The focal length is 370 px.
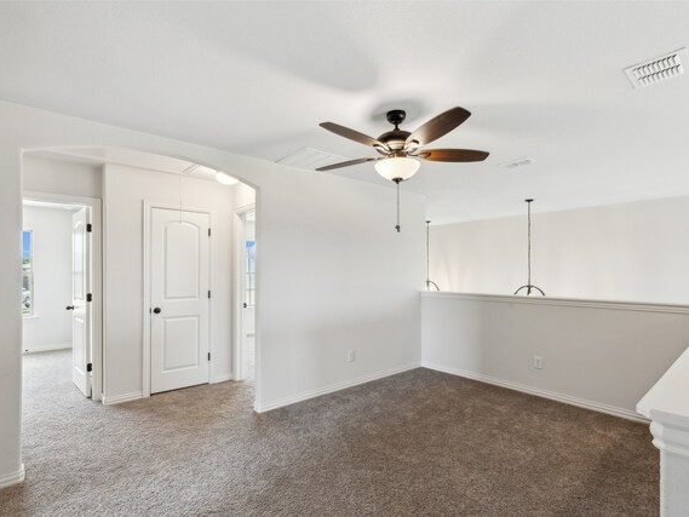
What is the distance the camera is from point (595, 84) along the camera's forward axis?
82.8 inches

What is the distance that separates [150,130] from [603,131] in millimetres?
3453

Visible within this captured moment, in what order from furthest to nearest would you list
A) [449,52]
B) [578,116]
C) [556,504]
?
[578,116]
[556,504]
[449,52]

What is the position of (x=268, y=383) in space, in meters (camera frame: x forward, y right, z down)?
(3.67, -0.74, 1.22)

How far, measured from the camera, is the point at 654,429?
688mm

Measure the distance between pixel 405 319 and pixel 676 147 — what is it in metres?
3.28

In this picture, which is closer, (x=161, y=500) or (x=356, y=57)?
(x=356, y=57)

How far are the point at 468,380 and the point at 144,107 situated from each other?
430 cm

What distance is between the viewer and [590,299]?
374cm

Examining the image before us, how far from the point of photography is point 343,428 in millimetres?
3226

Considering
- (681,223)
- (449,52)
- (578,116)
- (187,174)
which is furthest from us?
(681,223)

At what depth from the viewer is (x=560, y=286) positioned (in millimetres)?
6507

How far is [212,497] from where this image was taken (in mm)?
2304

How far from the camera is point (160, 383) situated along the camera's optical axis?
13.7ft

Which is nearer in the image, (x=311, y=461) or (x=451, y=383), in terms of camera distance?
(x=311, y=461)

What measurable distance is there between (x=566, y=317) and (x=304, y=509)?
126 inches

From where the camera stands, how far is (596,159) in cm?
353

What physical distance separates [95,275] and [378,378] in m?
3.34

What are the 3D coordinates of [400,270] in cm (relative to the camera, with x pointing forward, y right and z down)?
(495, 75, 16)

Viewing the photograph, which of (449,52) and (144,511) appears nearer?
(449,52)

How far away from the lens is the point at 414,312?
513cm

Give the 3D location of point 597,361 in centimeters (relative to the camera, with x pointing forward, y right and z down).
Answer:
(365, 252, 102)

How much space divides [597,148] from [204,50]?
322 centimetres
